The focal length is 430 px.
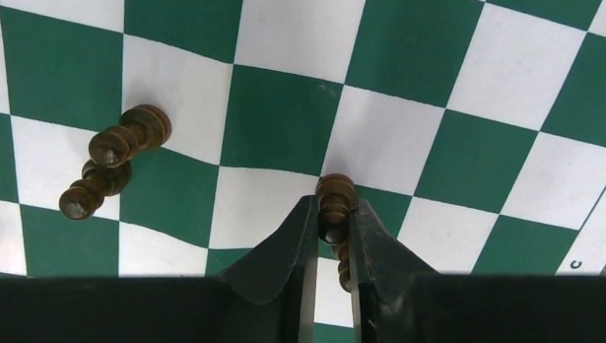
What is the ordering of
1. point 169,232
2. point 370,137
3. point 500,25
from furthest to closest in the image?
point 169,232 → point 370,137 → point 500,25

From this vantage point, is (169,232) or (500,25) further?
(169,232)

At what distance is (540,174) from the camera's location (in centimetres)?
15.6

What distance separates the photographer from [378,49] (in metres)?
0.137

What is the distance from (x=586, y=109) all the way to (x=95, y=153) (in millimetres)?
164

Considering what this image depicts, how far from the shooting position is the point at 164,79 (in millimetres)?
145

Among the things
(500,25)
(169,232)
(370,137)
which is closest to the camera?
(500,25)

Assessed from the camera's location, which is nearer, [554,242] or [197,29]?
[197,29]

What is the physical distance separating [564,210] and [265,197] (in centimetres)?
12.0

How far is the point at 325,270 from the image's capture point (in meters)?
0.182

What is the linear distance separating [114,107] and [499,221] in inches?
5.94

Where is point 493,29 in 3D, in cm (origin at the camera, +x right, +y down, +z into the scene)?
(6.2, -4.6, 13.2)

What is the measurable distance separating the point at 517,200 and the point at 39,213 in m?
0.187

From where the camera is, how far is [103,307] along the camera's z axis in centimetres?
3.4

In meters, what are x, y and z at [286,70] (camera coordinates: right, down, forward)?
(-0.005, -0.034, 0.142)

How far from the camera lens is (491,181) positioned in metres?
0.159

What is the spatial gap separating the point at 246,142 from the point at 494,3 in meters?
0.095

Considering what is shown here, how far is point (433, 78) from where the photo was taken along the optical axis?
0.140m

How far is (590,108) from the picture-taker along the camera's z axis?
0.468 ft

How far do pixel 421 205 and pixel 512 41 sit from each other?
0.224 feet

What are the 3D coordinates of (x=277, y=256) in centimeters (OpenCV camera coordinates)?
(-0.5, 1.8, 9.1)

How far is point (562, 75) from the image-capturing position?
0.138m

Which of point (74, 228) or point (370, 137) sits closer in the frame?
point (370, 137)
